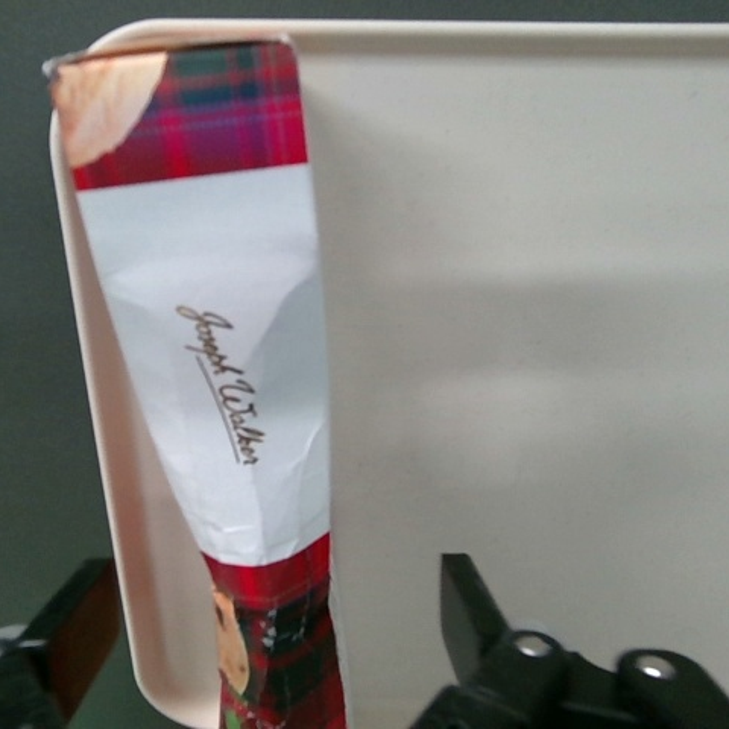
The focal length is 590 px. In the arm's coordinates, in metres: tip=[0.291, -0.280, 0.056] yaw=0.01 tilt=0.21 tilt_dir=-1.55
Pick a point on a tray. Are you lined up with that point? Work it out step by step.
Tray: pixel (558, 205)
Spot straight below the gripper: (273, 561)
Error right in the image ≈ 0.087 m
Error up in the image ≈ 0.090 m
Image right, in the arm's axes = (cos(yaw), sin(yaw)) = (cos(0.01), sin(0.01)) = (1.000, 0.010)
Image up, in the arm's axes = (-sin(yaw), cos(yaw)) = (-0.010, 1.000)
Move = error right · image right + error up · image up = 0.087 · (1.000, 0.010) + 0.090 · (-0.010, 1.000) = (0.086, 0.091) m
New position = tip + move = (0.291, -0.280) + (0.086, 0.091) = (0.377, -0.189) m
Distance to move = √(0.086² + 0.091²) = 0.125 m
Lined up (within 0.02 m)? 0.125 ≥ 0.02, so no
